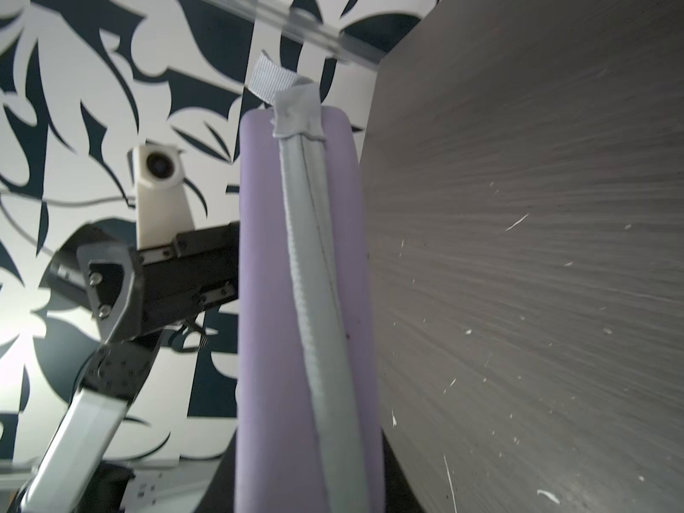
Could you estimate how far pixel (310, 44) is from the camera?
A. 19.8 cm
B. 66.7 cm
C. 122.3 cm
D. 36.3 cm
B.
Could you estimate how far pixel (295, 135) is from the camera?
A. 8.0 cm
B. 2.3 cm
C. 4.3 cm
A.
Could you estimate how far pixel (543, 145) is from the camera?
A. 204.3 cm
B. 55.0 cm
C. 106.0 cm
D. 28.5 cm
D.
